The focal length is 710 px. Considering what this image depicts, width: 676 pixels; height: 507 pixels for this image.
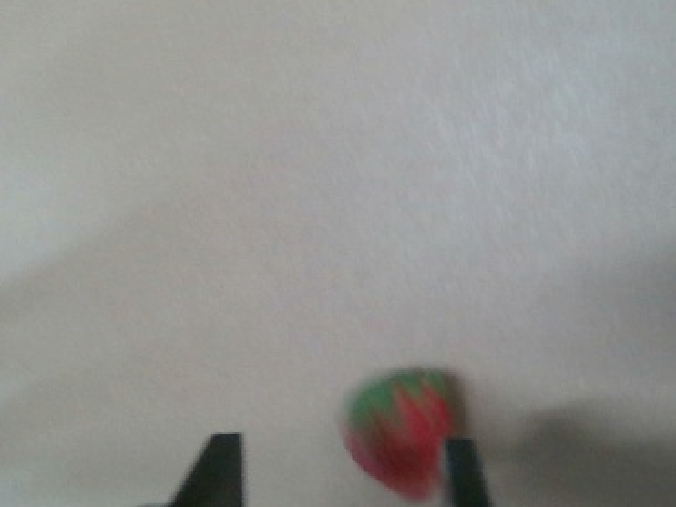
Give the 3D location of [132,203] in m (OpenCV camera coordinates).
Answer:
(-0.077, -0.019, 0.270)

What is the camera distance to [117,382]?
281 millimetres

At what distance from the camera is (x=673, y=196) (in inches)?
6.94

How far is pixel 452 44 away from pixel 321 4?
0.157 ft

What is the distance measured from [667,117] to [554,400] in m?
0.083

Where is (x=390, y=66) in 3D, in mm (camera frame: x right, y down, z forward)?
(16, -57, 212)

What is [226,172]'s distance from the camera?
247 mm

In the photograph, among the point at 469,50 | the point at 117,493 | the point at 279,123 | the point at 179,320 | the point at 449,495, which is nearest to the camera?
the point at 449,495

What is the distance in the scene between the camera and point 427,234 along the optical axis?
0.211 m

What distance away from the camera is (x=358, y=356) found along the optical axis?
0.745 feet

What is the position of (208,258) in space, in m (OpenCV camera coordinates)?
(-0.045, 0.001, 0.254)

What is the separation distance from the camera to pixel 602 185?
7.28 inches

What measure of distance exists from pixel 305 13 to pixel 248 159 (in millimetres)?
52

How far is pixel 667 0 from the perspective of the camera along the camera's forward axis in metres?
0.172

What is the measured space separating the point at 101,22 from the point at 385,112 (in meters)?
0.126

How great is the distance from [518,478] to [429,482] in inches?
1.02

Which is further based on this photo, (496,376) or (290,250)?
(290,250)

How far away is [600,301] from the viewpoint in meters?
0.188

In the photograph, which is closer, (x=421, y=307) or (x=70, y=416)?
(x=421, y=307)

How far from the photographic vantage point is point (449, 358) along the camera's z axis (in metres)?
0.212

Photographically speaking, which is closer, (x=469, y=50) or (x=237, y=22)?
(x=469, y=50)

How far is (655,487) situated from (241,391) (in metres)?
0.136

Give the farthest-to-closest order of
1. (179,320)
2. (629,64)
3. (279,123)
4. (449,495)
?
(179,320) > (279,123) > (629,64) > (449,495)
